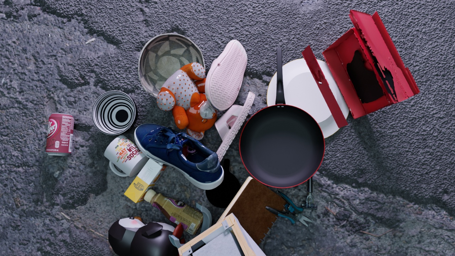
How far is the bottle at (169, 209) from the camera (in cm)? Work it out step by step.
Edges: (146, 192), (200, 226)
True size across the line of sight ~ 16.8 cm
Size in pixels = sqrt((200 - 146)**2 + (226 - 192)**2) = 64 px
Focal length ~ 330 px
Depth = focal length * true size / size in pixels = 330 * 16.8 / 64 = 86.6 cm
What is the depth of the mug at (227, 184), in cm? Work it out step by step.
Edges: (230, 161), (207, 199)
True size across the line of sight ~ 11.4 cm
Size in pixels = sqrt((230 - 207)**2 + (199 - 161)**2) = 44 px
Depth = focal length * true size / size in pixels = 330 * 11.4 / 44 = 85.5 cm
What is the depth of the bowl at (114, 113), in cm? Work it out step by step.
Edges: (91, 112), (136, 112)
True size across the line of sight ~ 12.4 cm
Size in pixels = 136 - 91 = 45 px
Depth = focal length * true size / size in pixels = 330 * 12.4 / 45 = 90.9 cm
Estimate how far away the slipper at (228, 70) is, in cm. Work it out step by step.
Edges: (238, 40), (214, 108)
True size across the line of sight ~ 18.9 cm
Size in pixels = sqrt((238 - 214)**2 + (108 - 40)**2) = 72 px
Depth = focal length * true size / size in pixels = 330 * 18.9 / 72 = 86.6 cm
